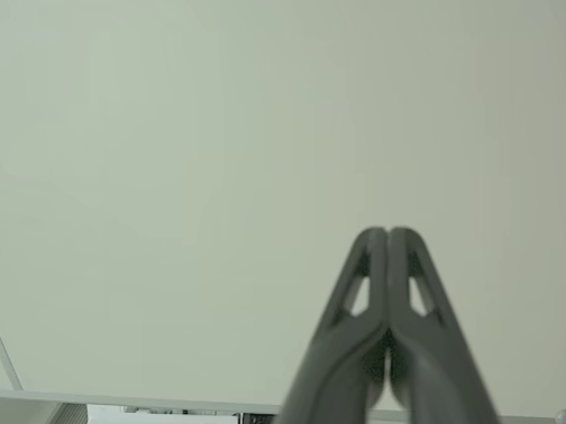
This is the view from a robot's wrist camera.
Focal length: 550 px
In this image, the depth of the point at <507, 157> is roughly 70.3 cm.
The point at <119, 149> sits 82.1 cm from the camera.
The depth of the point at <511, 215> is 74.4 cm.
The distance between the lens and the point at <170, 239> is 88.3 cm.
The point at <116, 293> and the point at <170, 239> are 15.7 cm apart.
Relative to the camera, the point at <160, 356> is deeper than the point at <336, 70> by 32.0 cm.
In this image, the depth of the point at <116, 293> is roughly 96.2 cm.
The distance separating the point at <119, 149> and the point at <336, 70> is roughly 32.8 cm.
